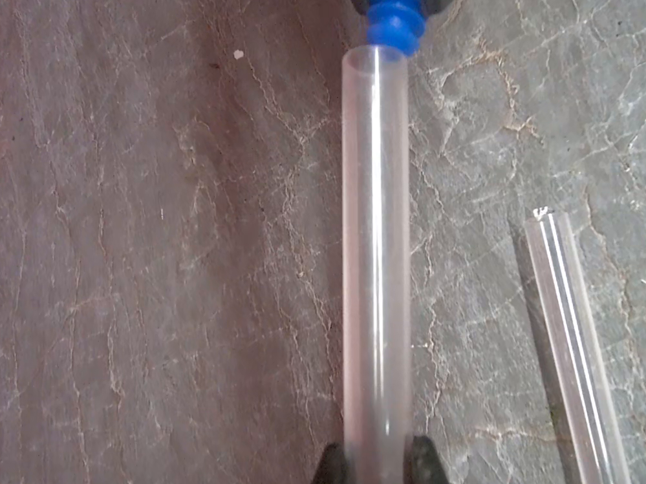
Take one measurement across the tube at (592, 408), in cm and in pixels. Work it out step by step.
Actual span ≈ 1.5 cm
Opposite edges: (566, 415), (612, 404)
Apparent span = √((612 − 566)² + (415 − 404)²) = 47 px
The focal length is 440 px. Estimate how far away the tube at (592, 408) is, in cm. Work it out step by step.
Distance from the camera = focal length × actual span ÷ apparent span = 440 × 1.5 ÷ 47 = 14.0 cm
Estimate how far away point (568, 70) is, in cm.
16.6
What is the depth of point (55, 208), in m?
0.31
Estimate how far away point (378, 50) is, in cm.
9.9
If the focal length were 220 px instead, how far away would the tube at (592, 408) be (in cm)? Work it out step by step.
Distance from the camera = focal length × actual span ÷ apparent span = 220 × 1.5 ÷ 47 = 7.0 cm
